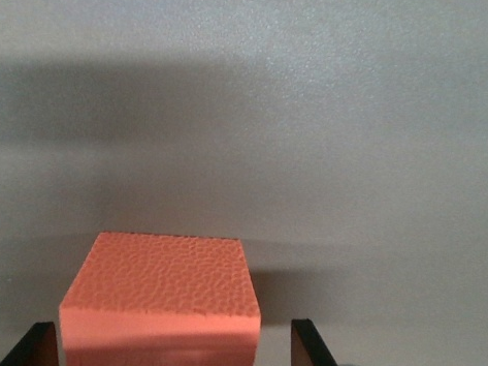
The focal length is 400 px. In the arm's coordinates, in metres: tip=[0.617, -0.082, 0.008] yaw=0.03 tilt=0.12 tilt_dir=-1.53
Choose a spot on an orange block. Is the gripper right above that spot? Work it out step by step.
Orange block: at (160, 341)
Spot straight below the gripper: (175, 332)
Error right in the picture ≈ -0.002 m
Error up in the picture ≈ 0.023 m (measured in the arm's xy plane; from this camera angle, the point appears below the landing spot)
Picture right, in the arm's axes = (cos(yaw), sin(yaw)) = (cos(0.03), sin(0.03)) = (1.000, 0.030)
Picture up, in the arm's axes = (-sin(yaw), cos(yaw)) = (-0.030, 1.000)
Move = error right × picture right + error up × picture up = -0.002 × (1.000, 0.030) + 0.023 × (-0.030, 1.000) = (-0.003, 0.023) m
New position = tip + move = (0.617, -0.082) + (-0.003, 0.023) = (0.614, -0.059) m
Distance to move = √((-0.003)² + 0.023²) = 0.023 m
Lined up (within 0.02 m)? 0.023 ≥ 0.02, so no
